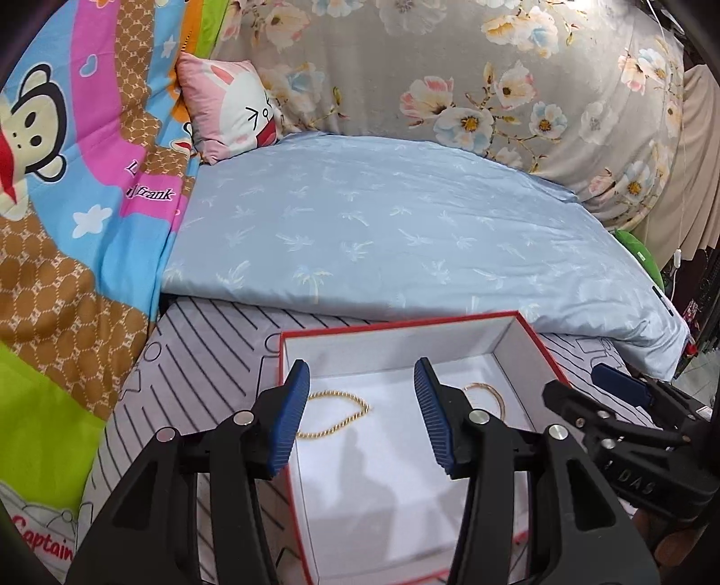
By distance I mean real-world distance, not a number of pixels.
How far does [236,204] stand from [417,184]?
395 mm

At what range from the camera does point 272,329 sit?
0.910 feet

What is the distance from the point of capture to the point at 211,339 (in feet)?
0.83

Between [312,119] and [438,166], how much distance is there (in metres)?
0.47

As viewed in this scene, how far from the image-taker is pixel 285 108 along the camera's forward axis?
797 millimetres

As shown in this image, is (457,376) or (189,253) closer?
(457,376)

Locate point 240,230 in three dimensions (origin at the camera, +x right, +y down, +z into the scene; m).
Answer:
(-0.165, -0.086, 0.351)

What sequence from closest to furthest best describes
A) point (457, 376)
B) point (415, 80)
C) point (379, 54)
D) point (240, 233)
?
point (457, 376), point (240, 233), point (379, 54), point (415, 80)

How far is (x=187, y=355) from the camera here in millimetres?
234

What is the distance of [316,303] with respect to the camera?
0.28m

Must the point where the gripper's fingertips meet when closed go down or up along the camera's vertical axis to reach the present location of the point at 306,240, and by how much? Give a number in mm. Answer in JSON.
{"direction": "up", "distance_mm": 102}

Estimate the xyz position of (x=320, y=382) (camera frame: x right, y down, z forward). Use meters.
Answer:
(-0.035, 0.081, 0.238)

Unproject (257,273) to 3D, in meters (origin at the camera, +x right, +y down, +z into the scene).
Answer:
(-0.113, -0.021, 0.289)

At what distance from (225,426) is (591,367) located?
1.366 feet

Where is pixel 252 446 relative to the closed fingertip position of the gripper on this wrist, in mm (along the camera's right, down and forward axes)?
(-31, 10, -63)

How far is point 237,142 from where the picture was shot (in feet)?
2.06

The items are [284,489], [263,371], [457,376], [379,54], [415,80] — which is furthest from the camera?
[415,80]

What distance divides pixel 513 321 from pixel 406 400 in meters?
0.14

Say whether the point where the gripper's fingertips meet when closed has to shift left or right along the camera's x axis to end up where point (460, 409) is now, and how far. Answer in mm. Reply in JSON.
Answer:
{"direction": "right", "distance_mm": 34}

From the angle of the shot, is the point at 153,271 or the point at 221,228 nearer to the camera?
the point at 153,271

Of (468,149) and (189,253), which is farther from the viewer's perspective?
(468,149)

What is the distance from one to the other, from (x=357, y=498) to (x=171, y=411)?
17.2cm

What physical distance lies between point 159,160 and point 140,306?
34.4 centimetres

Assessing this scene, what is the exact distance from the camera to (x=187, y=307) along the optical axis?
0.28 metres

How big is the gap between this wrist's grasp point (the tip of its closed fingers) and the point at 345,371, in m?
0.12

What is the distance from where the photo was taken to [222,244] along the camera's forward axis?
0.32 m

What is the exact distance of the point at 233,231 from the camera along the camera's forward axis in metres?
0.35
